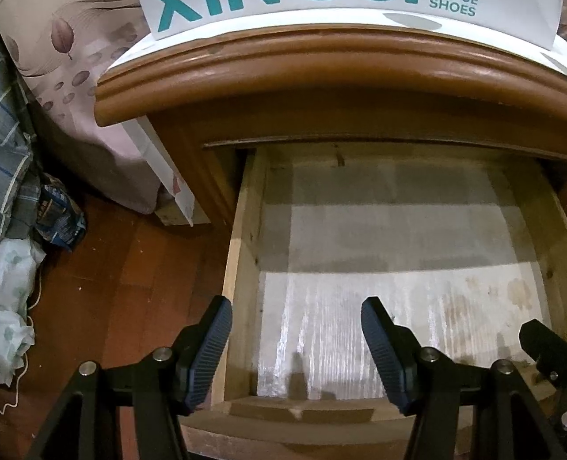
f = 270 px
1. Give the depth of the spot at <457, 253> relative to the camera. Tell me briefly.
Depth: 25.5 centimetres.
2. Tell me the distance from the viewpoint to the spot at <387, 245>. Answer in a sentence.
I'd say 27.5 centimetres.
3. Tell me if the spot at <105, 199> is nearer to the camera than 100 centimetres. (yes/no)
yes
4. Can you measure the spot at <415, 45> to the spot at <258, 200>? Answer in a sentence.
I get 21.7 centimetres.
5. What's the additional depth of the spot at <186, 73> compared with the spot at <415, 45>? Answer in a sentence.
The spot at <186, 73> is farther by 2.1 centimetres.
